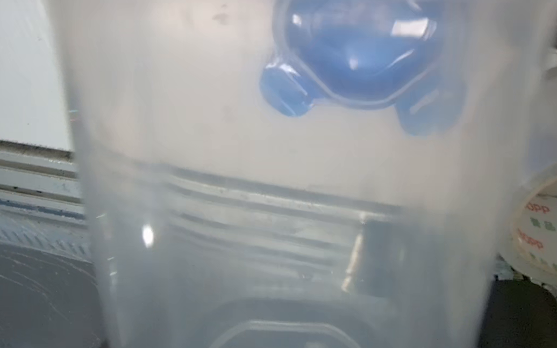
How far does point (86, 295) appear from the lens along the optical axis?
0.41 metres

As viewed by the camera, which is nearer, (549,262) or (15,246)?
(549,262)

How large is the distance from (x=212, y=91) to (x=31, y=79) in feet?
0.40

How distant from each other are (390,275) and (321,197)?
0.245ft

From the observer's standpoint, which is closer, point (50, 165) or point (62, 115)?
point (62, 115)

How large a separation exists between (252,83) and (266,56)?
1.7 cm

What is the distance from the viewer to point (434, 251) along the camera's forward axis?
243 mm

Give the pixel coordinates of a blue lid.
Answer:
(359, 19)

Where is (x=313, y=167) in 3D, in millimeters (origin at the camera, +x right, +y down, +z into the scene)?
(20, -5, 205)

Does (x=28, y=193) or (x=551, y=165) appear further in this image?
(x=28, y=193)

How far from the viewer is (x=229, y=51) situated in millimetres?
164

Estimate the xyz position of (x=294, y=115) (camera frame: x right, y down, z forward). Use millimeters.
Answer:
(8, -29, 182)

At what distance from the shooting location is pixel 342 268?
0.24 meters

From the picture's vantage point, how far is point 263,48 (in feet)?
0.52

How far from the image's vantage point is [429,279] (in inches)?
9.93

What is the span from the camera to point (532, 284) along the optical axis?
0.24 meters

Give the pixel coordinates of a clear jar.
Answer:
[314,187]

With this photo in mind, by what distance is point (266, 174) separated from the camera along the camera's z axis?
21.1 cm

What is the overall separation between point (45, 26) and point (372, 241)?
0.751 ft
